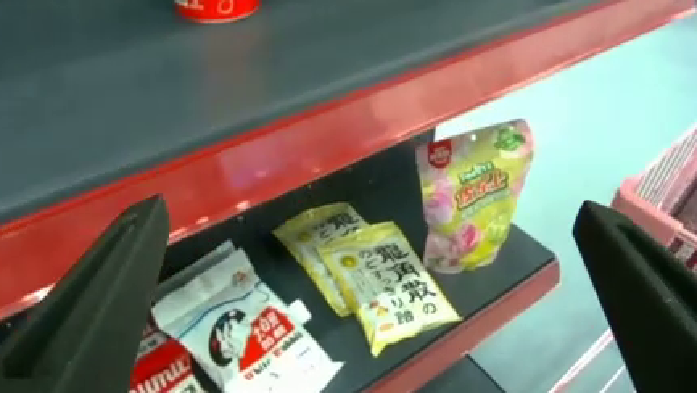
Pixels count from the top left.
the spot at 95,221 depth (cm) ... 25.8
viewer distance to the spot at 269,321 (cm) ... 63.0
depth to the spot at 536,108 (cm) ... 214.1
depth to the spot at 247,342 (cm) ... 60.9
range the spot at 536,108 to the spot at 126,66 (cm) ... 202.0
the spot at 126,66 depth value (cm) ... 34.7
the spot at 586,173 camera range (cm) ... 181.6
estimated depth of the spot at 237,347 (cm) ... 60.4
